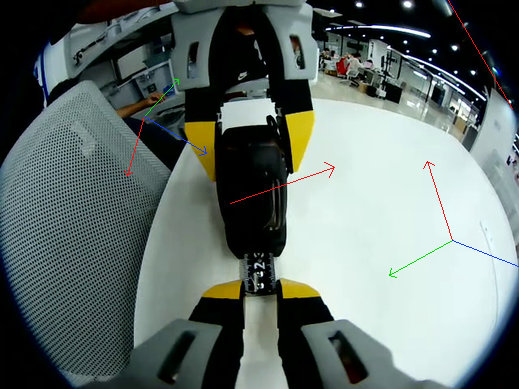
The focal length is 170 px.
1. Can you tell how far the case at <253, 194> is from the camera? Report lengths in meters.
The case at <253, 194> is at a depth of 0.103 m.
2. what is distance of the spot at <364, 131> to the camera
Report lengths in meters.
The distance between the lens and the spot at <364, 131> is 0.283 m.
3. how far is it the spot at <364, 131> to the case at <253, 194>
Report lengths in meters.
distance from the spot at <364, 131> to the case at <253, 194> is roughly 0.310 m
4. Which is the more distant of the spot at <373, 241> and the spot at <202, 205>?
Between the spot at <373, 241> and the spot at <202, 205>, the more distant from the lens is the spot at <202, 205>.
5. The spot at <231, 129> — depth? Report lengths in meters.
Along the camera's viewing axis, the spot at <231, 129> is 0.114 m out.
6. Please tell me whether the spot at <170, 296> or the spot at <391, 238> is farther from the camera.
Of the spot at <170, 296> and the spot at <391, 238>, the one sitting further away is the spot at <391, 238>.
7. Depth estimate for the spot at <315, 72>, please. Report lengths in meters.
From the viewpoint of this photo, the spot at <315, 72> is 0.085 m away.
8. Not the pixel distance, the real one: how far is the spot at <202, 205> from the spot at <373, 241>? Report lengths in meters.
The 3D distance between the spot at <202, 205> and the spot at <373, 241> comes to 0.182 m.
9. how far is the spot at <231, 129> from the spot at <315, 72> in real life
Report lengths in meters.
The spot at <315, 72> and the spot at <231, 129> are 0.073 m apart.
